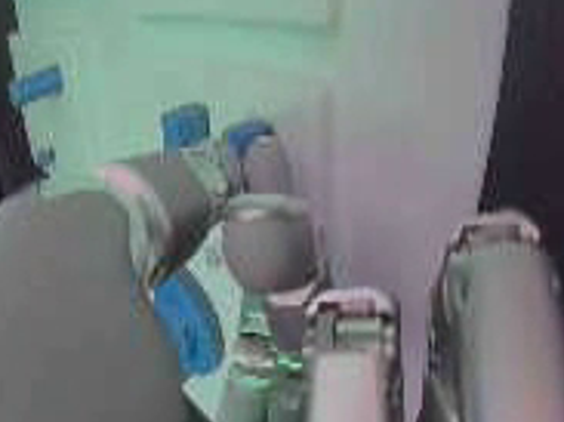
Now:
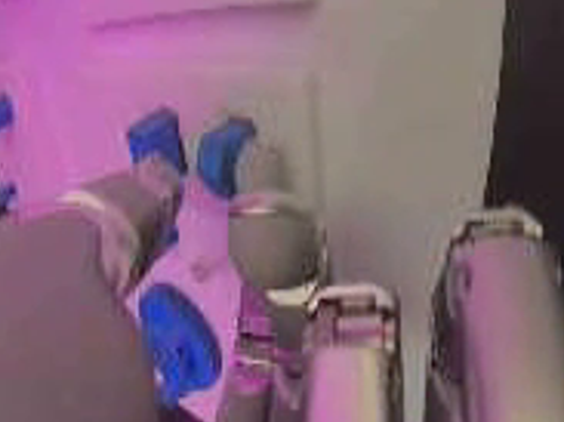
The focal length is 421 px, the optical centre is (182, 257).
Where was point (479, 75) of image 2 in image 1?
[472, 113]
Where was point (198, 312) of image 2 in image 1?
[204, 296]
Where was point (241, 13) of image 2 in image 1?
[273, 28]
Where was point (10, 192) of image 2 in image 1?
[49, 157]
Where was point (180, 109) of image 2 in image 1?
[211, 105]
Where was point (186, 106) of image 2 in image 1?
[216, 103]
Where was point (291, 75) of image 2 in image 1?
[309, 89]
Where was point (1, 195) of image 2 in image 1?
[40, 158]
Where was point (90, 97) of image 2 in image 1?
[135, 81]
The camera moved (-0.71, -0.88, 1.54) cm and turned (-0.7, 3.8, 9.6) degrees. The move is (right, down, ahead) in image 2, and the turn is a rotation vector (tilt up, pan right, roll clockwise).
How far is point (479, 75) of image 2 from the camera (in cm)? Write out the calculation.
In image 1: (472, 113)
Lens distortion: too large to triangulate
Estimated depth: about 8.4 cm
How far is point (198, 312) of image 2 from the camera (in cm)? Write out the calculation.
In image 1: (204, 296)
Lens distortion: too large to triangulate
Estimated depth: about 21.5 cm
